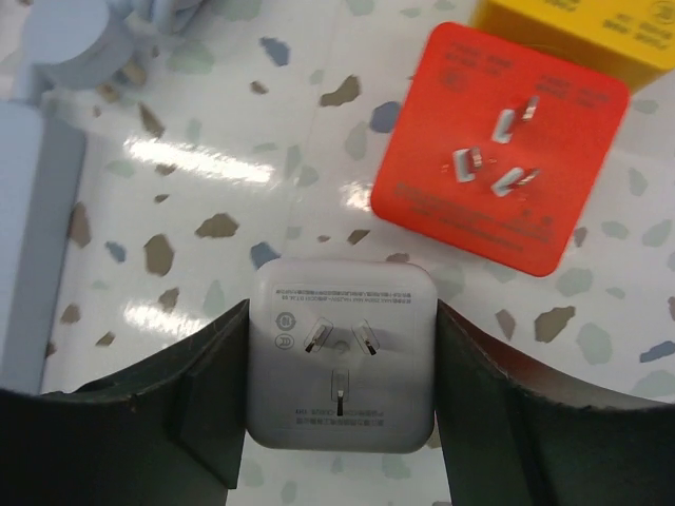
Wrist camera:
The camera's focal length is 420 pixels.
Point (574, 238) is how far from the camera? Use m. 0.176
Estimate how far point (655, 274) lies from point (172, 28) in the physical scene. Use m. 0.223
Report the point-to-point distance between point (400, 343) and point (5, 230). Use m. 0.163
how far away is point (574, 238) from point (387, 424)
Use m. 0.118
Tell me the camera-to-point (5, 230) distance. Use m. 0.164
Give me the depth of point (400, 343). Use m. 0.119
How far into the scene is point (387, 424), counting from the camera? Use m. 0.117
